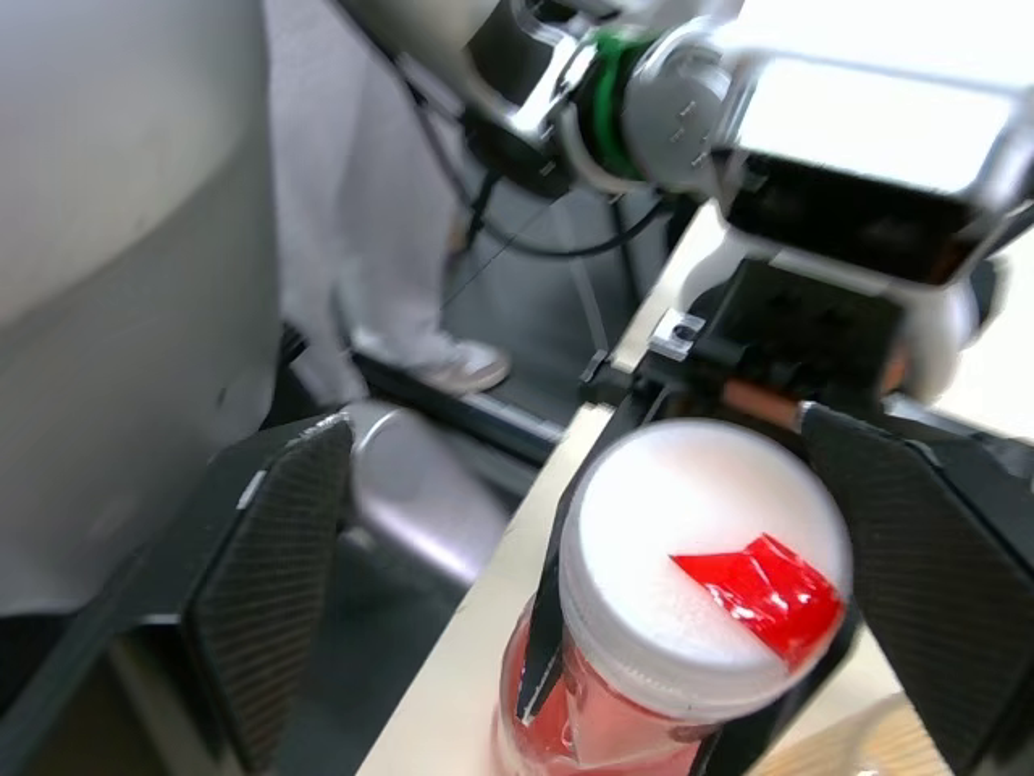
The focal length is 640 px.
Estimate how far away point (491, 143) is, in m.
0.31
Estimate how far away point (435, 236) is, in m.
0.95
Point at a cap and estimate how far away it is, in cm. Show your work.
Location: (687, 489)
Edge pixels: (656, 710), (749, 431)
Span in the image = √((749 − 656)² + (710 − 431)²) = 294 px
True span ≈ 4.3 cm
Depth = focal length × true span / span in the image = 640 × 4.3 / 294 = 9.4 cm
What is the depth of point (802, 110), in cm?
9.3
